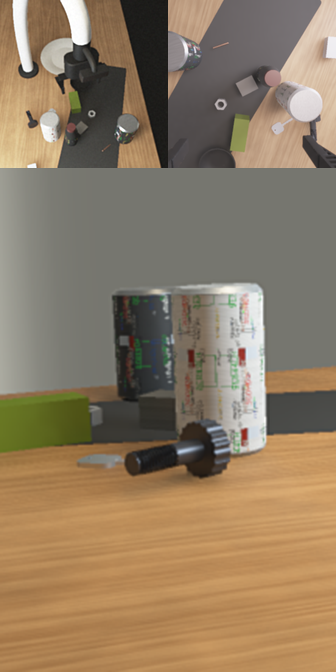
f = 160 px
The real-world distance between the can at (298, 101) and the block at (246, 85) is approximately 13.3 centimetres.
The real-world distance between the key at (279, 126) and the spot at (298, 119) is approximately 13.3 centimetres.
The real-world distance between the nut at (219, 106) and the bottle at (269, 76) is approximately 17.6 centimetres.
The real-world distance between the spot at (183, 3) and the spot at (208, 119) is approximately 29.2 centimetres.
The real-world distance between the spot at (321, 4) and the spot at (248, 141) is approximately 39.1 centimetres.
